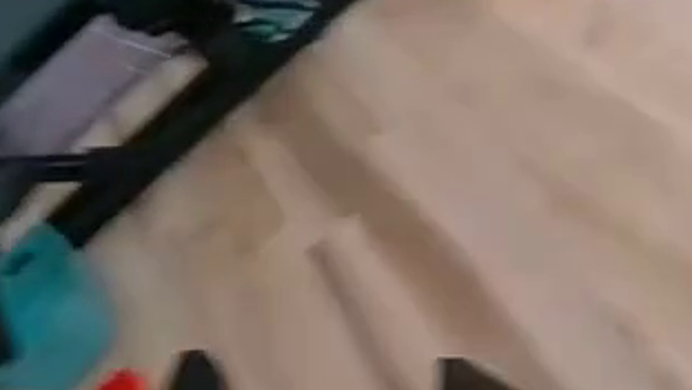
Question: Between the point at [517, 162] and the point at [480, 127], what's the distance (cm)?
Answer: ~4.8 centimetres

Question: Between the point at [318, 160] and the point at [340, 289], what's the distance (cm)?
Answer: ~13.3 centimetres

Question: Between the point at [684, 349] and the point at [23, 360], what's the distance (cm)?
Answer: ~46.7 centimetres

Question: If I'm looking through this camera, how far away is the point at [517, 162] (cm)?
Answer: ~45.6 centimetres

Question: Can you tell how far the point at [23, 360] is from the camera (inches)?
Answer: ~21.6 inches

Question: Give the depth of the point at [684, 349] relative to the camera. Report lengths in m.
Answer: ~0.331 metres

